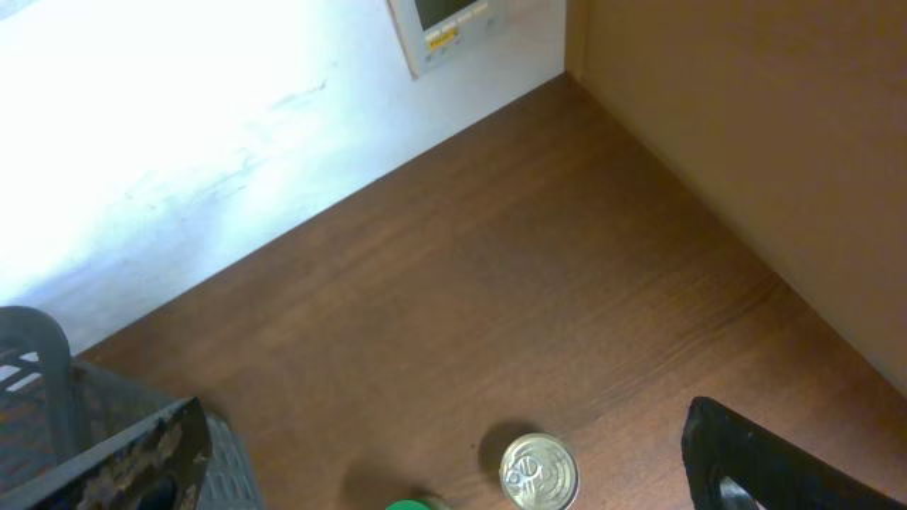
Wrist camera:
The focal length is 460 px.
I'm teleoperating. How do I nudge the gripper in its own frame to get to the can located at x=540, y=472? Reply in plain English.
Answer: Head 0.087 meters to the right, 0.306 meters down and 0.244 meters forward.
